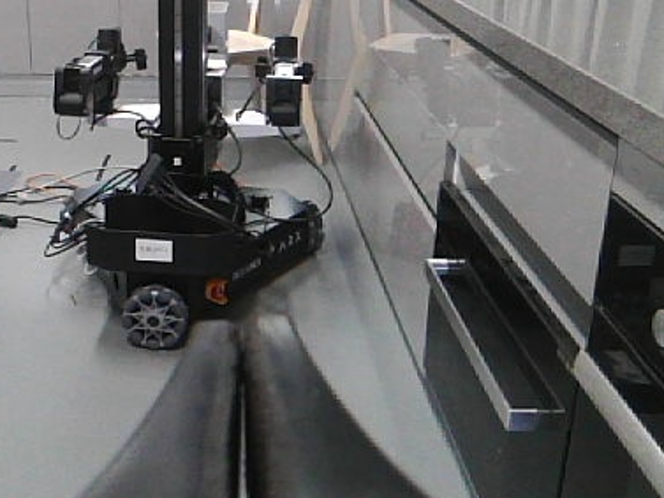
As seen in the photo, which lies farther from the camera: the surface at (474,6) or the surface at (309,292)?
Answer:
surface at (309,292)
With the surface at (476,34) as zero, what's the depth of the surface at (161,231) in m? Leave out the unit.
Answer:
0.79
From the camera, how far is the surface at (407,373) in m? Leave out the unit.
Answer:
1.92
Looking at this photo, what's the depth of the surface at (414,285) in m? Leave out the unit.
Answer:
1.85
I want to know how far the surface at (161,231) is from the surface at (474,6). I need it in m. Leave out the unit.
Answer:
1.02
The surface at (254,252) — depth in m? Leave out the unit.
Answer:
2.16
